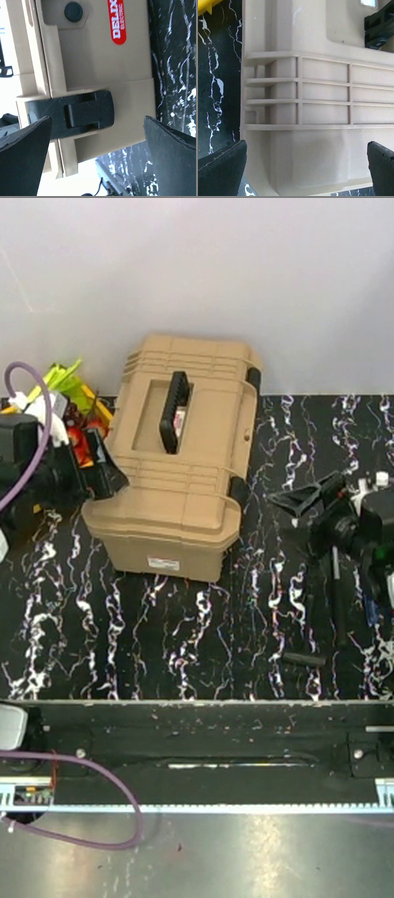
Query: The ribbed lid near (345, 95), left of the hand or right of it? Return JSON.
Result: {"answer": "right"}
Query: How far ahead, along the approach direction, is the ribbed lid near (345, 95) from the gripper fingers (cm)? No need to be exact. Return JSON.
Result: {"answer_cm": 5}
